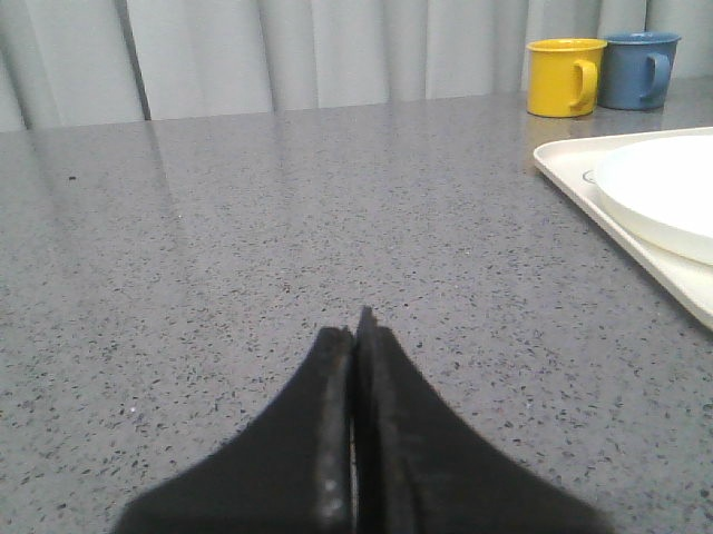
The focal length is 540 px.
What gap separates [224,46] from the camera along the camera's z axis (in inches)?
25.27

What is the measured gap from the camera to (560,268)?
29.3cm

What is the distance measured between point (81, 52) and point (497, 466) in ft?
2.33

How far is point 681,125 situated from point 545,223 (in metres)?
0.27

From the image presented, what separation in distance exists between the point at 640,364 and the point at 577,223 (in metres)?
0.14

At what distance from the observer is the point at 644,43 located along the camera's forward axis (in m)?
0.54

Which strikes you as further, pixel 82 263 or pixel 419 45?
pixel 419 45

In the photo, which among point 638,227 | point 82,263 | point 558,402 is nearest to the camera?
point 558,402

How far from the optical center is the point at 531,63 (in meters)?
0.57

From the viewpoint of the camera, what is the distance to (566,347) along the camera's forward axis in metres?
0.23

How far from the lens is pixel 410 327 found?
0.25 meters

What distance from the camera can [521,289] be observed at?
0.905 feet

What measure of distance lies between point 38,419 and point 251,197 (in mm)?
234

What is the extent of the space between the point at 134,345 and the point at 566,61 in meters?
0.47

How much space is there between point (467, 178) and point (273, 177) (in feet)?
0.53

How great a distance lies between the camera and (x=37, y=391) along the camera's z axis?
23.2cm

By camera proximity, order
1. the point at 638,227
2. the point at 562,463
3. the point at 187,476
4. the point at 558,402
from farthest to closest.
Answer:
the point at 638,227, the point at 558,402, the point at 562,463, the point at 187,476

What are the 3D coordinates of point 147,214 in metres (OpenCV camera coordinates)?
(-0.155, -0.021, 0.404)

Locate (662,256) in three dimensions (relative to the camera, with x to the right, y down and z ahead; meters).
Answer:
(0.161, 0.007, 0.292)

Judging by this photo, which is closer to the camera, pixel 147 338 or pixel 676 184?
pixel 147 338

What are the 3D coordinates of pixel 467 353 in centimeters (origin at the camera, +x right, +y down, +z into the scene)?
(4.7, 4.7, 23.4)

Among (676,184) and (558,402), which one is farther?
(676,184)

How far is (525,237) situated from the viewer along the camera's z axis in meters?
0.33
